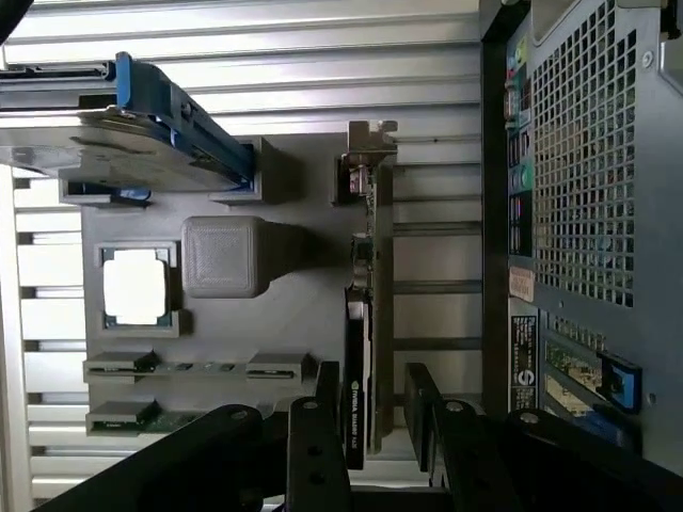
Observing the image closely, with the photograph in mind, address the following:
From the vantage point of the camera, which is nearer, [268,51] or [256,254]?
[256,254]

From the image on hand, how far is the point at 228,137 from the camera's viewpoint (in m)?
0.21

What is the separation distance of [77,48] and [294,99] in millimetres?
162

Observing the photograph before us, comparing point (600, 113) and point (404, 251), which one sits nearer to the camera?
point (600, 113)

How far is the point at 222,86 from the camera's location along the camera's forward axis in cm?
29.3

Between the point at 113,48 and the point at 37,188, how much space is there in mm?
115

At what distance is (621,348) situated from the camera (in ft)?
0.48

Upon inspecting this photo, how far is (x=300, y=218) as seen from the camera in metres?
0.29

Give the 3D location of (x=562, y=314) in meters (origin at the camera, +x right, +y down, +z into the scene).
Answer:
(0.103, 0.025, 0.193)

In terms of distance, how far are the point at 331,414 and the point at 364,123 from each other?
0.11 metres

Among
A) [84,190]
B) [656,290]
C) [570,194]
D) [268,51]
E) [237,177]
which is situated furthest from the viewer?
[268,51]

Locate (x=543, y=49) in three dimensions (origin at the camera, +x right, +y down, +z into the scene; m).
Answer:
(0.100, -0.104, 0.205)

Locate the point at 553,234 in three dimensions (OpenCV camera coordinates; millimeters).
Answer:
(104, -13, 205)

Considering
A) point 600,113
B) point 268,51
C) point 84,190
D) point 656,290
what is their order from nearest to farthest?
point 656,290 → point 600,113 → point 84,190 → point 268,51

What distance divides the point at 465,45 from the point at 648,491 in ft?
0.91

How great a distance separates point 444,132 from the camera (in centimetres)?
28.3

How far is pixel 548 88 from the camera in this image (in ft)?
0.67

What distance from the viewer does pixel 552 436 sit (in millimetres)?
93

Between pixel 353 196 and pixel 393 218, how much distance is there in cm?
3.4

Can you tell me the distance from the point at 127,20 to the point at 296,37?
12.2 cm

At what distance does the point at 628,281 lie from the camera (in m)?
0.14

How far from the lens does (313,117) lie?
289 millimetres

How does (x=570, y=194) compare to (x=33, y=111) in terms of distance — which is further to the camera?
(x=570, y=194)
